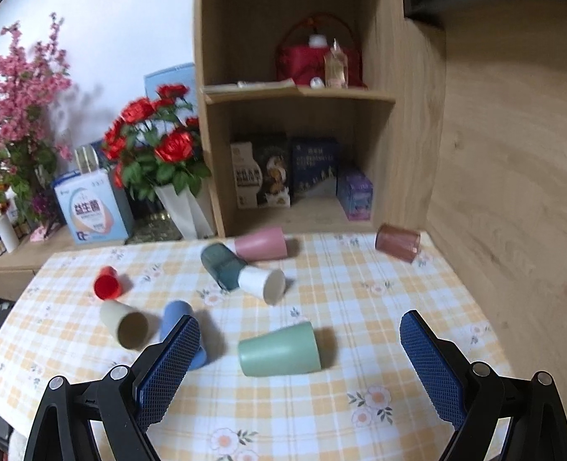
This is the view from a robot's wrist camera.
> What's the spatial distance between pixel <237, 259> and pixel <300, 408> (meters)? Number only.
0.288
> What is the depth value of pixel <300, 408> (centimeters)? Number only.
28.3
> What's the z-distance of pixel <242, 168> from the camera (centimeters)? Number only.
77.5
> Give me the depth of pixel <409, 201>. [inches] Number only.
23.9
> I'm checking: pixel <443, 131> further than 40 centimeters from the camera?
yes
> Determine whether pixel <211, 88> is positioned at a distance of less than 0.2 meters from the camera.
no
